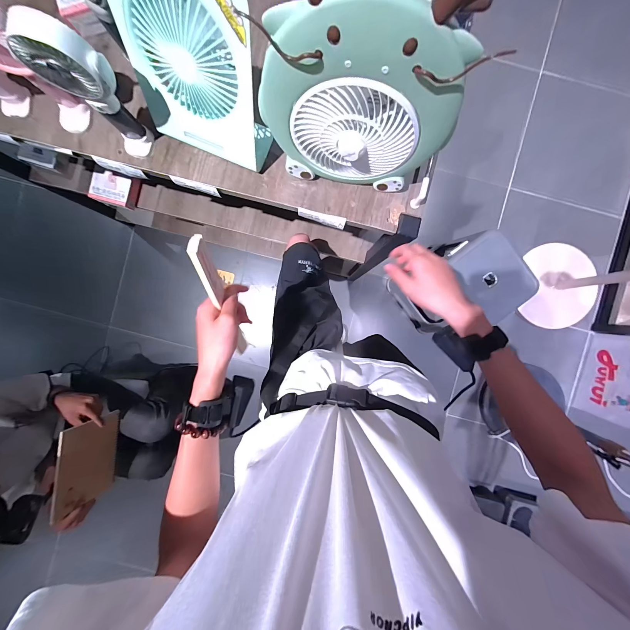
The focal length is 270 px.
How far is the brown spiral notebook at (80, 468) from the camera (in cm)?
80.1
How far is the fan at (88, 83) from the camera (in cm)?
42.1
